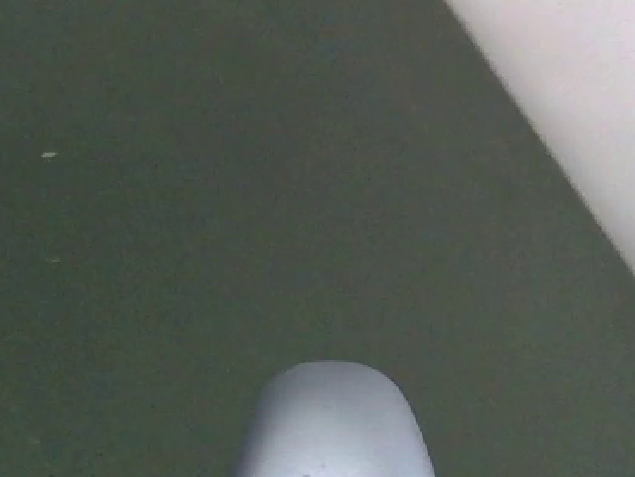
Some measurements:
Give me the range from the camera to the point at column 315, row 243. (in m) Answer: The depth is 0.381 m.
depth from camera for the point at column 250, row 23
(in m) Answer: Estimated at 0.426 m.
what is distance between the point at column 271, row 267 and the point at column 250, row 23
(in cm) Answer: Somewhere around 15.6 cm.
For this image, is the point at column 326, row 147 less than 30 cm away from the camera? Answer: no
